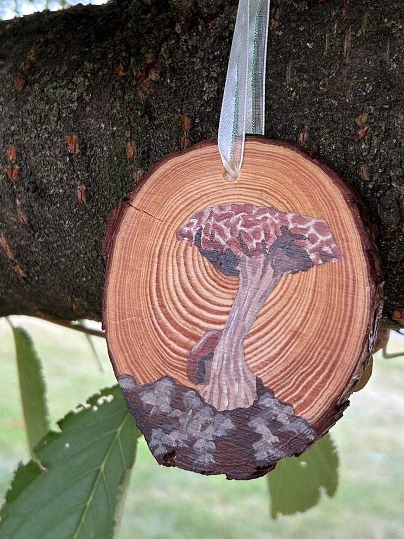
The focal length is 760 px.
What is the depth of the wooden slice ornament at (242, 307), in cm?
21.8
